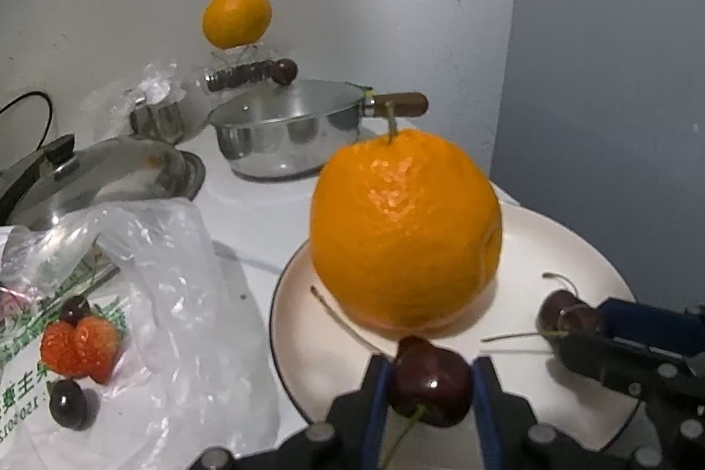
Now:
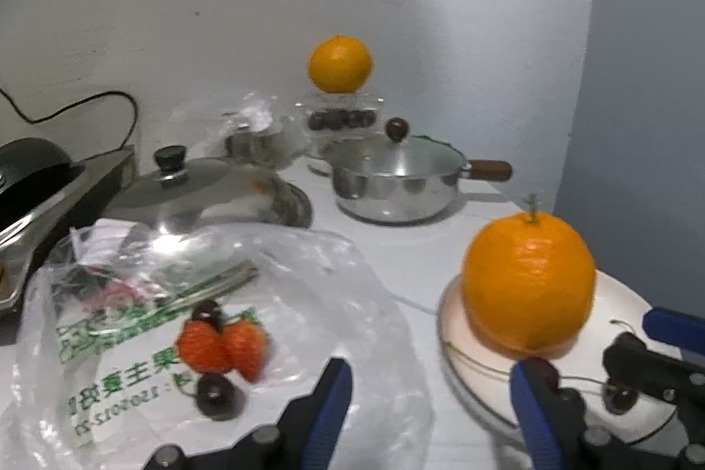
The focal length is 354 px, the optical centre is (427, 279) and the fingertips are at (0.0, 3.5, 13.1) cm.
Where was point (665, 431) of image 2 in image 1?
[630, 431]
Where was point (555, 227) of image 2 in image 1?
[420, 144]
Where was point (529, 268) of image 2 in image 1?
[380, 207]
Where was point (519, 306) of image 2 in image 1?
[364, 265]
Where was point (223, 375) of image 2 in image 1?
[76, 379]
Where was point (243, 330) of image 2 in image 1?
[86, 327]
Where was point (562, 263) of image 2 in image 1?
[429, 195]
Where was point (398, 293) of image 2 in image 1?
[269, 260]
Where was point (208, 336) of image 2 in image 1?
[63, 338]
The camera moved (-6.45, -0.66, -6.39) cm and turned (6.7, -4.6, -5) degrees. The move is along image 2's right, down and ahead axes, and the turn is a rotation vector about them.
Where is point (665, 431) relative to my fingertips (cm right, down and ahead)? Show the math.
In image 1: (630, 431)
Lens distortion: too large to triangulate
Depth ≈ 19.1 cm
Right of the camera ≈ 16.8 cm
Down from the camera ≈ 10.7 cm
From the fingertips = (right, down, depth) − fingertips = (16.8, 10.7, 19.1) − (0.0, 3.5, 13.1) = (16.8, 7.2, 6.0) cm
Between the fingers? no
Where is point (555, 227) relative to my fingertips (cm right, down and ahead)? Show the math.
In image 1: (420, 144)
Lens distortion: small
Without the rotation = (420, 144) rotated by (-6.7, 4.6, 5) degrees = (458, 190)
Disparity in x = 458 − 555 = -97 px
Pixels from centre = 458 − 427 = 31 px
Depth = (focal length × move right − pixels from centre × move ahead) ÷ disparity = (354 × (-6.45) − 31 × (-6.39)) ÷ (-97) = (-2283.3 − (-198.09)) ÷ (-97) = -2085.21 ÷ (-97) = 21.5 cm
Right of the camera ≈ 8.1 cm
Down from the camera ≈ -3.3 cm
From the fingertips = (right, down, depth) − fingertips = (8.1, -3.3, 21.5) − (0.0, 3.5, 13.1) = (8.1, -6.8, 8.4) cm
Between the fingers? no
